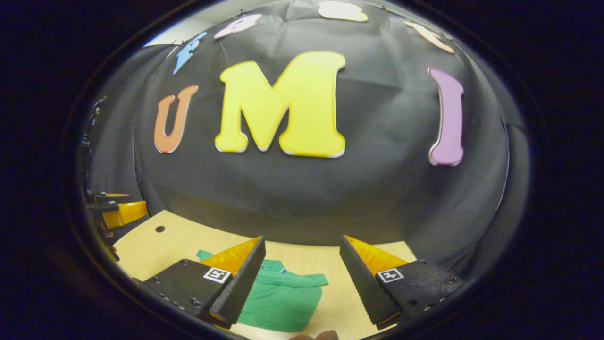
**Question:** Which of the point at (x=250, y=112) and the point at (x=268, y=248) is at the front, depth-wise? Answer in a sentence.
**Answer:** Of the two, the point at (x=250, y=112) and the point at (x=268, y=248), the one nearest the camera is the point at (x=250, y=112).

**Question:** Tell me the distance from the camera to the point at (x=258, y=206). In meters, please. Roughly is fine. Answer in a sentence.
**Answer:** The range from the camera to the point at (x=258, y=206) is 0.39 metres.

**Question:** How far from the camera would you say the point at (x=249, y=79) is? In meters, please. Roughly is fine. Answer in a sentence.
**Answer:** The range from the camera to the point at (x=249, y=79) is 0.31 metres.

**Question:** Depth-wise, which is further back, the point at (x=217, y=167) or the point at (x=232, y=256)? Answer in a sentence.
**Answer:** Between the point at (x=217, y=167) and the point at (x=232, y=256), the object deeper in the scene is the point at (x=217, y=167).

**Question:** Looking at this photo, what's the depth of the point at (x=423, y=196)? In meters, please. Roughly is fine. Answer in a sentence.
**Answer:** The estimated depth of the point at (x=423, y=196) from the camera is 0.32 metres.

